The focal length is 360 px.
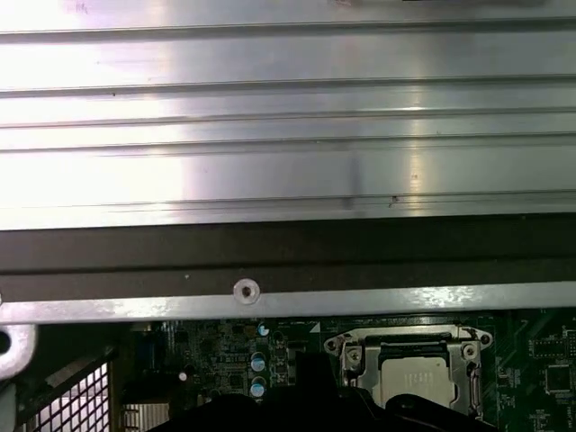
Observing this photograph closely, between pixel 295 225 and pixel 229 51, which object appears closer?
pixel 295 225

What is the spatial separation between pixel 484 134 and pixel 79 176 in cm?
25.9

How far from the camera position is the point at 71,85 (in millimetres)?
228

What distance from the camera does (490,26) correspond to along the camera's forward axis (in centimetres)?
23.5

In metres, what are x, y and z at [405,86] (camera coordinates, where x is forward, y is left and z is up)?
(0.234, -0.077, 0.088)

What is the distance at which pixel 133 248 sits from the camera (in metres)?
0.067

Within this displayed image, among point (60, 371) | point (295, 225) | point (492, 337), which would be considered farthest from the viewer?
point (492, 337)

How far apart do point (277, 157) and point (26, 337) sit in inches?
6.77

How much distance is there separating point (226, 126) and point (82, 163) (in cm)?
9.3

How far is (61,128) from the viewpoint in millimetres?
227

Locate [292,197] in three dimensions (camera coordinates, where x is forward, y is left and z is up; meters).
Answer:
(0.221, -0.002, 0.014)

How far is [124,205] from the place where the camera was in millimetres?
219

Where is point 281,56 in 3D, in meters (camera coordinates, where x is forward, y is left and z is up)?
(0.233, 0.005, 0.108)

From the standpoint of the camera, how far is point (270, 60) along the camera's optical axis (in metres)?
0.232

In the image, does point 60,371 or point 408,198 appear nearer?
point 60,371

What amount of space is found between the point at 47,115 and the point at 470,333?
0.978 ft

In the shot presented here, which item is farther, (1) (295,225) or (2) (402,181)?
(2) (402,181)

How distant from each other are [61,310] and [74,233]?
1.5 cm

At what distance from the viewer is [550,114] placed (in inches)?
9.18

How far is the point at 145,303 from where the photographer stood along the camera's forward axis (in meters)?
0.068

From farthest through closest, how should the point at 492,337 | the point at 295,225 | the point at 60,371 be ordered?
the point at 492,337 > the point at 60,371 > the point at 295,225

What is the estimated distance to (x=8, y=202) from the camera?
0.219 m
